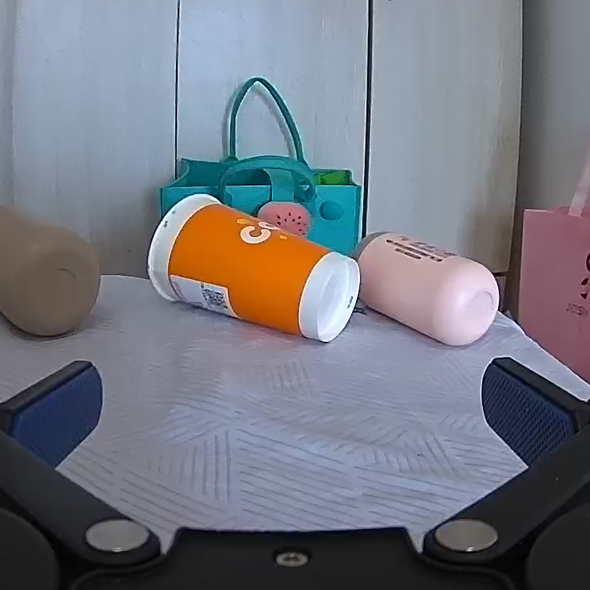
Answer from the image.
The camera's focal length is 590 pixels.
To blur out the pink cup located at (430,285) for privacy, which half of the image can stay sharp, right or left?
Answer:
left
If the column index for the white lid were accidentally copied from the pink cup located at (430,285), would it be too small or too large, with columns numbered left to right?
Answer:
too large
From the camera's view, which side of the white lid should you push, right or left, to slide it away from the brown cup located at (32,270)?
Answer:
left
